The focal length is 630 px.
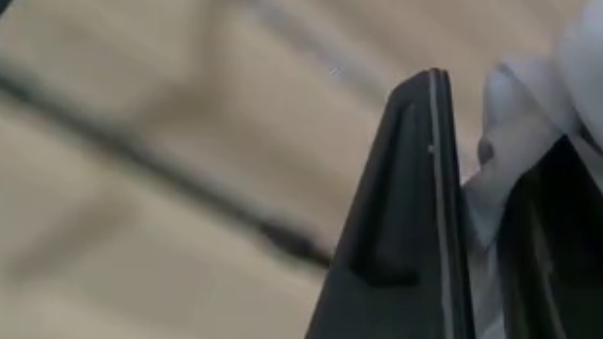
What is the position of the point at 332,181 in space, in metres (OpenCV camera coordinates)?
(0.047, 0.015, 0.900)

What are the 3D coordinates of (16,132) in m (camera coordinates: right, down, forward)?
(-0.290, -0.041, 0.718)

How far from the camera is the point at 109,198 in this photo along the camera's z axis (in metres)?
0.789

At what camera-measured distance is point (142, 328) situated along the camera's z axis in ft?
2.765

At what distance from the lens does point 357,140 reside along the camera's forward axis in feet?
2.764

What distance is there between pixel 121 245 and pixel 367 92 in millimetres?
350

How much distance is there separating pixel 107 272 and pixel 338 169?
0.310m

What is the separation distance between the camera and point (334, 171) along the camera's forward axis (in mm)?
883

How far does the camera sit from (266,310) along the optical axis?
0.925m

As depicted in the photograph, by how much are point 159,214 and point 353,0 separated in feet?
1.161

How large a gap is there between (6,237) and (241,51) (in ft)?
1.062

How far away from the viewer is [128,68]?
749 mm

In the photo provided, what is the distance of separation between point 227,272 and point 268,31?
335mm

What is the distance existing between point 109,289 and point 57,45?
29.6 centimetres

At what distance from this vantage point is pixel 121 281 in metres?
0.823

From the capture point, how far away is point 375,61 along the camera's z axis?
794mm

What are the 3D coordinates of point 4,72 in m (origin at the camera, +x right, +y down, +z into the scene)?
(-0.293, -0.100, 0.691)

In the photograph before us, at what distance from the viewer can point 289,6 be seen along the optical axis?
720mm
